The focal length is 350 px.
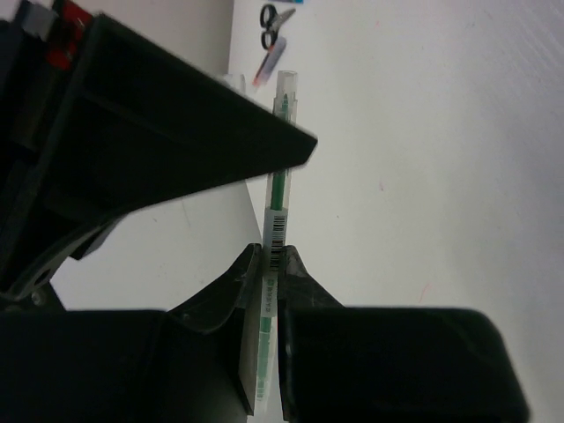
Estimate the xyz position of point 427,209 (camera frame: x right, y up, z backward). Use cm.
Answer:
(10.2, 0.5, -24.5)

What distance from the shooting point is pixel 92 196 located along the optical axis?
0.12m

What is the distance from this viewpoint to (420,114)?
236 mm

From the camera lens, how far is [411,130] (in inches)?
9.75

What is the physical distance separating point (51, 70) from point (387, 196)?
24.5 cm

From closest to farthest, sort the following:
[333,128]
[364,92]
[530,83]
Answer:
1. [530,83]
2. [364,92]
3. [333,128]

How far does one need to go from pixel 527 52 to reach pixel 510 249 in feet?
0.33

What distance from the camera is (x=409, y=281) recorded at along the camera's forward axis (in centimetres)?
27.8

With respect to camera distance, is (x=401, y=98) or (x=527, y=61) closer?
(x=527, y=61)

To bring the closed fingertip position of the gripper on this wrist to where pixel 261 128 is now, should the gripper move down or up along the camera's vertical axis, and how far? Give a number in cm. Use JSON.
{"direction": "up", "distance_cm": 4.8}

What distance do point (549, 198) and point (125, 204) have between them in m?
0.19

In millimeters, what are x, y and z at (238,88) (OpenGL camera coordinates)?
(-88, 243, -655)

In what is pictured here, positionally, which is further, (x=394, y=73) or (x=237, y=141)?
(x=394, y=73)

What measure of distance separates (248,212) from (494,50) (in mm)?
671

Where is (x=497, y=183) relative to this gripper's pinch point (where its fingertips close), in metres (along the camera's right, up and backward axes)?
(0.124, 0.034, -0.040)

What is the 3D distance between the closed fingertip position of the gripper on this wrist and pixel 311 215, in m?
0.31

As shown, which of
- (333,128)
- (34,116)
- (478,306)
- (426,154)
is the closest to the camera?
(34,116)

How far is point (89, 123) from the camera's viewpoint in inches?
4.43

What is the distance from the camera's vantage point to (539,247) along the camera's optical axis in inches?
6.79

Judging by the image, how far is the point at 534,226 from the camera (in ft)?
0.57

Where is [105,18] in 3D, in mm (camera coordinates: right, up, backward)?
(-53, 59, -101)

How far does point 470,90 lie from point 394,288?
0.17m

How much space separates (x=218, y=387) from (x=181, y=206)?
761 millimetres

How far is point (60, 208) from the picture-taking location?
0.382ft

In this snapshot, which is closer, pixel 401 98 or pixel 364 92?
pixel 401 98

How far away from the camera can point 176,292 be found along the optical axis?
70.2 centimetres

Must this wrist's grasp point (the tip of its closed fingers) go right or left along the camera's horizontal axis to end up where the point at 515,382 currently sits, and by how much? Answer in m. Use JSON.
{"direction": "right", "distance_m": 0.027}
